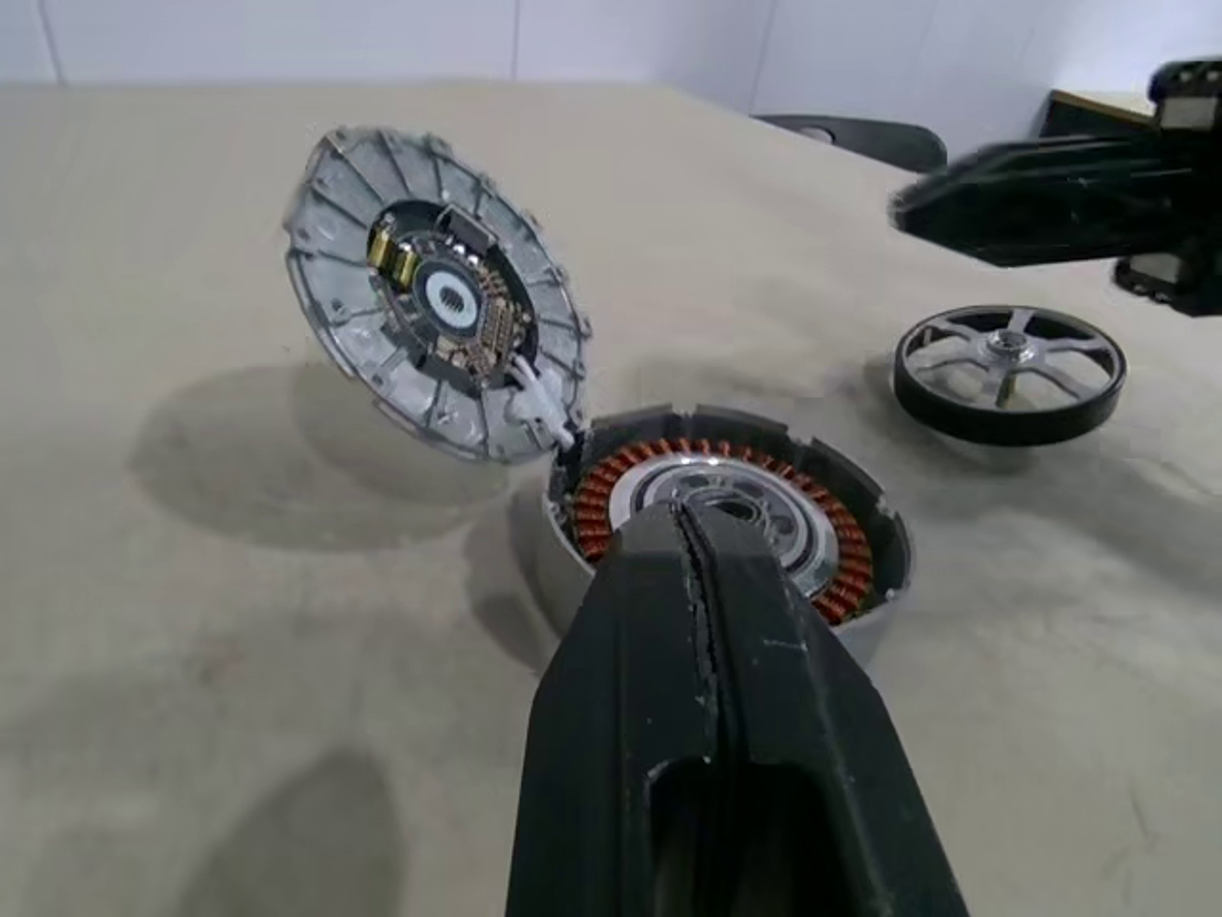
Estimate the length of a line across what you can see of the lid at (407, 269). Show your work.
True span ≈ 8.9 cm
Opposite edges: (304, 176), (579, 424)
Span in the image = √((579 − 304)² + (424 − 176)²) = 370 px
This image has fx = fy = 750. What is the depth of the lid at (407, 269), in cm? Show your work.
Distance = focal length × true span / span in the image = 750 × 8.9 / 370 = 18.0 cm
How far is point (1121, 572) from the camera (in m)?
0.222
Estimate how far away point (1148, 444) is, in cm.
28.8
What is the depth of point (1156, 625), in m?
0.205
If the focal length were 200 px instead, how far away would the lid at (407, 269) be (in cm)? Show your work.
Distance = focal length × true span / span in the image = 200 × 8.9 / 370 = 4.8 cm
